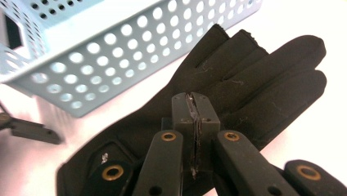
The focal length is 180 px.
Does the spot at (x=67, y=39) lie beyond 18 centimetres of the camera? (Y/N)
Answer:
Y
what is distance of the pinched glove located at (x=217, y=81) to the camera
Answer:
~17.8 centimetres
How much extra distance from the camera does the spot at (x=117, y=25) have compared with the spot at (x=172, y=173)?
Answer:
~8.5 centimetres
